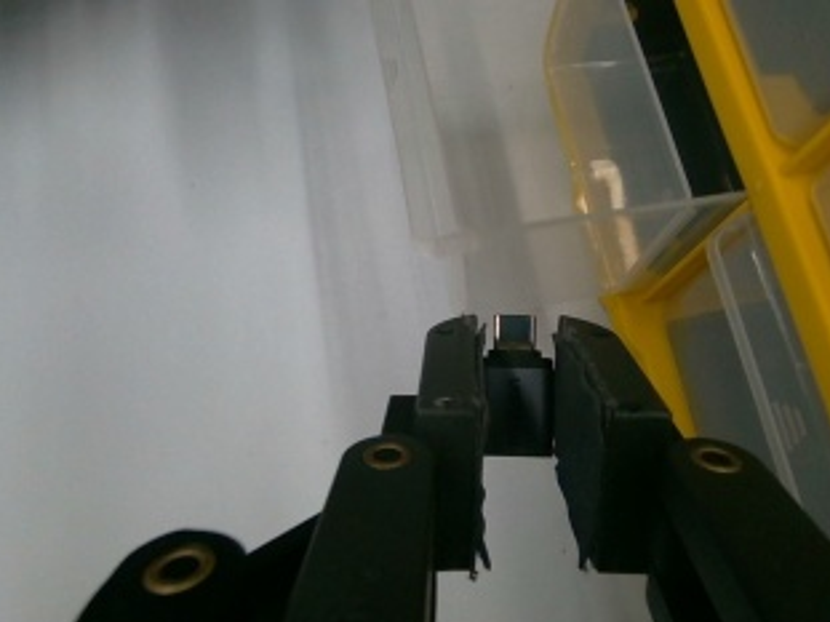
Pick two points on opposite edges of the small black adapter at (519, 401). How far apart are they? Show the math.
True size ~ 2.2 cm
Edge pixels: (516, 315), (521, 454)
Size in pixels = sqrt((521 - 516)**2 + (454 - 315)**2) = 139 px
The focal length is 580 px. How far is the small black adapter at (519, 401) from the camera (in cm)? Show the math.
Distance from the camera = focal length * true size / size in pixels = 580 * 2.2 / 139 = 9.2 cm
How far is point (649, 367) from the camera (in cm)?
23.1
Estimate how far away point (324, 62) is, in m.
0.292
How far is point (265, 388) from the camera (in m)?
0.242
